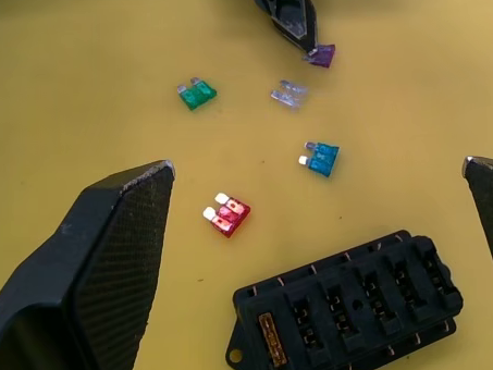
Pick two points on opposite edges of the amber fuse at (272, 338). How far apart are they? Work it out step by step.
Actual size ~ 2.0 cm
Opposite edges: (264, 314), (282, 366)
Apparent size = sqrt((282 - 264)**2 + (366 - 314)**2) = 55 px
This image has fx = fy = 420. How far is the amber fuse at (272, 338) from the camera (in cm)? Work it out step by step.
Depth = focal length * actual size / apparent size = 420 * 2.0 / 55 = 15.3 cm
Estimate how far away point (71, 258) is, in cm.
6.0
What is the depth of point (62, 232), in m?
0.07
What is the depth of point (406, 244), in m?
0.20
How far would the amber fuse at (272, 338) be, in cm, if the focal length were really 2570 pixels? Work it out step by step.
Depth = focal length * actual size / apparent size = 2570 * 2.0 / 55 = 93.5 cm
